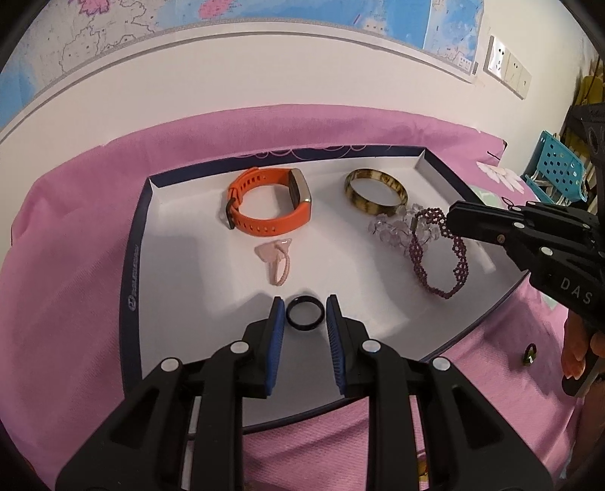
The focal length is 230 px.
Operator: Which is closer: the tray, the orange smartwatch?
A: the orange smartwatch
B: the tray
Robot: B: the tray
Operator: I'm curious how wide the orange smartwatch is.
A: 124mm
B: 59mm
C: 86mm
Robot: B: 59mm
